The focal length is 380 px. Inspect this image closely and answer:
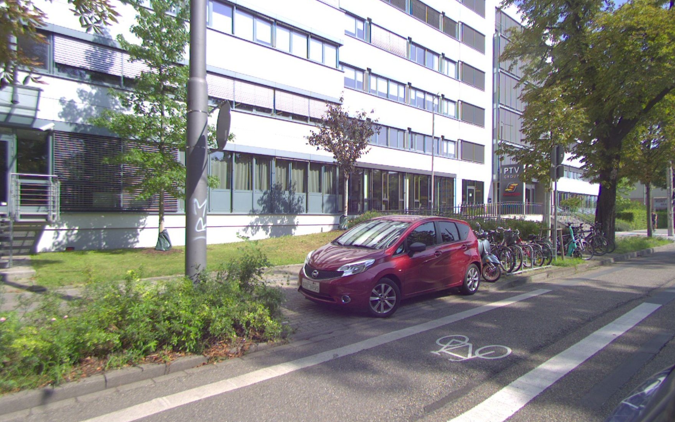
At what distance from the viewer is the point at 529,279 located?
30.1ft

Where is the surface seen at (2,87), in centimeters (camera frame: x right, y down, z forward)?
(-335, -118, 373)

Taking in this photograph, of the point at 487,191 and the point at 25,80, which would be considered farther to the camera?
the point at 487,191

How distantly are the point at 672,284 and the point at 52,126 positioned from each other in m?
17.2

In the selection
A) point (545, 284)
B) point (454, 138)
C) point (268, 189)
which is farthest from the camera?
point (454, 138)

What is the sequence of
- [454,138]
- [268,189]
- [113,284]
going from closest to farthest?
[113,284], [268,189], [454,138]

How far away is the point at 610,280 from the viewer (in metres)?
8.93

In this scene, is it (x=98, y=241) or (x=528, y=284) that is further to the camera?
(x=98, y=241)

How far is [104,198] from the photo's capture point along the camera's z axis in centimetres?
1336

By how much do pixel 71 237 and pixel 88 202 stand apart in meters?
1.22

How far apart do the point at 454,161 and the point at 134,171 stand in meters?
24.0

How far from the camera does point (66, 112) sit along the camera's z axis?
1234 cm

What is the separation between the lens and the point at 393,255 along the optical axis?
6043mm

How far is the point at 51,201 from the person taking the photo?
12213mm

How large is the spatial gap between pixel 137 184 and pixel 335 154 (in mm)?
7788

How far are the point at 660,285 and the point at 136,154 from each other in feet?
42.1

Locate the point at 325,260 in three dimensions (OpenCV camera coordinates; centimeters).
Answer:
(-19, 74, 604)

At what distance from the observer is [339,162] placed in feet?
53.5

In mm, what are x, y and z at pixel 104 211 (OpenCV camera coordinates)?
(-8100, 16, 13090)

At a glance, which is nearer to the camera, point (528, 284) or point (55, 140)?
point (528, 284)

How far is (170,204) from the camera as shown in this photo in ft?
48.0

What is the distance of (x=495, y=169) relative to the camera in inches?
1361

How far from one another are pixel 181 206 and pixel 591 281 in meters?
13.5
